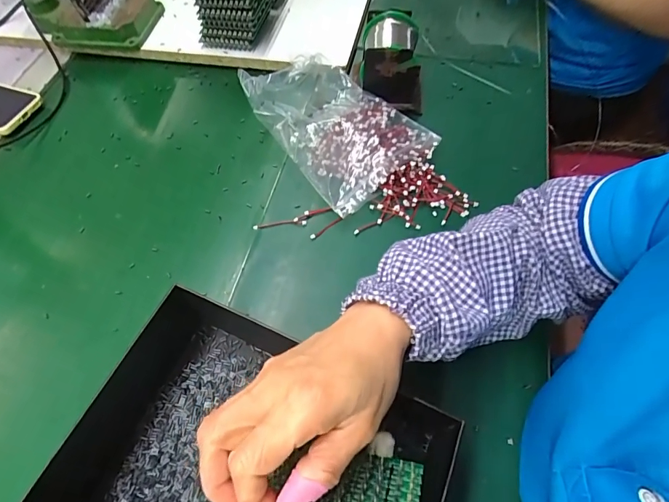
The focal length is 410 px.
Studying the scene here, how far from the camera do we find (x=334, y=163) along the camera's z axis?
46.3 centimetres

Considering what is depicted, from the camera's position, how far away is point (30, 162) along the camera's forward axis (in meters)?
0.53

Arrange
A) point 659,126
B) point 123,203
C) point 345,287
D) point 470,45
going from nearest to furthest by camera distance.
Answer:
point 345,287 < point 123,203 < point 470,45 < point 659,126

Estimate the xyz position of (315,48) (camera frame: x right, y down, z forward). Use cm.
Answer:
(-4.3, -44.1, 88.9)

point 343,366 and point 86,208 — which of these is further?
point 86,208

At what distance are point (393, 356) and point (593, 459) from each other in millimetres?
118

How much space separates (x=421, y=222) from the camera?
43.8cm

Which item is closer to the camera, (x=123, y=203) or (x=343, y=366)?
(x=343, y=366)

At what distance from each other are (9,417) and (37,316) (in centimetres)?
9.7

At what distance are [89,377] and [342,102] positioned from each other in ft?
1.36

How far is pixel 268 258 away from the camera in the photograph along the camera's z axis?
424mm

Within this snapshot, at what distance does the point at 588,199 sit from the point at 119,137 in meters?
0.53

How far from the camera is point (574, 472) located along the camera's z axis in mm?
238

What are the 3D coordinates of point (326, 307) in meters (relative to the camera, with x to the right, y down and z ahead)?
(-0.009, 0.056, 0.405)

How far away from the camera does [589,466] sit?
0.23m

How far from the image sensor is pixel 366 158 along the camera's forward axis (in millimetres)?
447

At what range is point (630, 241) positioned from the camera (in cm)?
27.4

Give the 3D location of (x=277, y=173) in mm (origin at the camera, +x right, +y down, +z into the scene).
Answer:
(-69, -92, 484)

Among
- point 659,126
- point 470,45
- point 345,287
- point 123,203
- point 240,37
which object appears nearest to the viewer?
point 345,287

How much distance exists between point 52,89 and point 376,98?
469mm

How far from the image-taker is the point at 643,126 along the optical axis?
2.676ft

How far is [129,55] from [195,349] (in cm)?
48.1

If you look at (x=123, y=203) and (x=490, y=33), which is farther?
(x=490, y=33)
